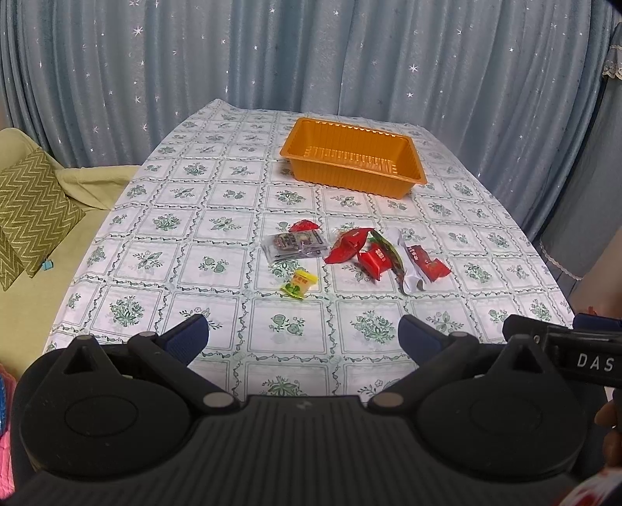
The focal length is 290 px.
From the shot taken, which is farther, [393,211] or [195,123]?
[195,123]

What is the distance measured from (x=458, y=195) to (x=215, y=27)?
2.888ft

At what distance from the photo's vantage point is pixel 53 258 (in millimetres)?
750

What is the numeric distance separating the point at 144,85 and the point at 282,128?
55.9 centimetres

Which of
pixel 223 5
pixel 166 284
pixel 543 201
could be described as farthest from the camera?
pixel 543 201

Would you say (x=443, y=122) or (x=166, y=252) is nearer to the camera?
(x=166, y=252)

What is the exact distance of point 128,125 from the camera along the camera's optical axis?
909 mm

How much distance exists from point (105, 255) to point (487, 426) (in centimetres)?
46.8

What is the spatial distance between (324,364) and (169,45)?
103.7 cm

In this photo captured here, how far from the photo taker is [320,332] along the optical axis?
31.9 centimetres

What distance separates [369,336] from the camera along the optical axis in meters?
0.317

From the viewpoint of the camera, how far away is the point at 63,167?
95.2 centimetres

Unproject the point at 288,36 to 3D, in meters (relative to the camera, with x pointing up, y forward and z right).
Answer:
(0.704, 0.791, -0.048)

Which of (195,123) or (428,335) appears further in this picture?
(195,123)

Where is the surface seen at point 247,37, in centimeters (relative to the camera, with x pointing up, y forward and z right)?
(68.6, 76.2, -18.3)

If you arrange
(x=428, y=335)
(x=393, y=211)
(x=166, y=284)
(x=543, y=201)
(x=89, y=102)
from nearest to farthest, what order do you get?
(x=428, y=335)
(x=166, y=284)
(x=393, y=211)
(x=89, y=102)
(x=543, y=201)

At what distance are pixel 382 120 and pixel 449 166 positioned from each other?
398 millimetres

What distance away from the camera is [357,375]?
0.921 ft

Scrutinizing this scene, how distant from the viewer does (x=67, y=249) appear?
2.595 ft

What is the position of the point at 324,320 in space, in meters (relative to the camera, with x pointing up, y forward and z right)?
(-0.086, 0.332, 0.025)

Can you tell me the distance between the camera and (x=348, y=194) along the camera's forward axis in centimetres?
53.9

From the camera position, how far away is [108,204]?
97.3 centimetres

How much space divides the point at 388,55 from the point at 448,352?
1.053 metres
